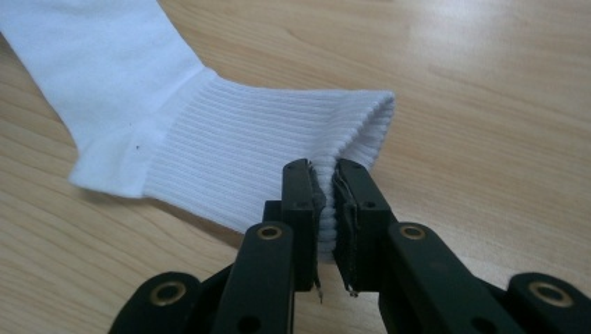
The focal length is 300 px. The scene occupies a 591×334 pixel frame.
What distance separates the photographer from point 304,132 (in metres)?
0.128

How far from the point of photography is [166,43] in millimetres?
188

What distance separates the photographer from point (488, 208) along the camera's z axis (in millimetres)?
139

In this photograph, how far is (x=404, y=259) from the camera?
6.3 centimetres

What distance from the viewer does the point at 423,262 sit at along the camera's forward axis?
0.202 ft

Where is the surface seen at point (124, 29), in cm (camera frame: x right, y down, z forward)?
(-10.6, -8.7, 18.8)

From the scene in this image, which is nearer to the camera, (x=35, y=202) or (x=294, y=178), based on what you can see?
(x=294, y=178)

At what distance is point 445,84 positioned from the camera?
0.559 ft

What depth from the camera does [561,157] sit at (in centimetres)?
14.7

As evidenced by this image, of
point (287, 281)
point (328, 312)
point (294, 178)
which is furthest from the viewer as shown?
point (328, 312)

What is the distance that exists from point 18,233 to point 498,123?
0.248 metres

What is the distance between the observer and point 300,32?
0.637 feet

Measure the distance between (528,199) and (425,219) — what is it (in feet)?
0.162

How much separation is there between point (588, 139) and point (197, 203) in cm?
19.2

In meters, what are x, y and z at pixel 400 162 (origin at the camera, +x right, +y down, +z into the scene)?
(0.053, -0.003, 0.151)

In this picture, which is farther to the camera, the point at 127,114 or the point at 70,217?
the point at 127,114

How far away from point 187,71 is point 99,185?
8.1cm

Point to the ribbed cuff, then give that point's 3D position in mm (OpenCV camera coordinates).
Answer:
(279, 148), at (-6, -8, 129)
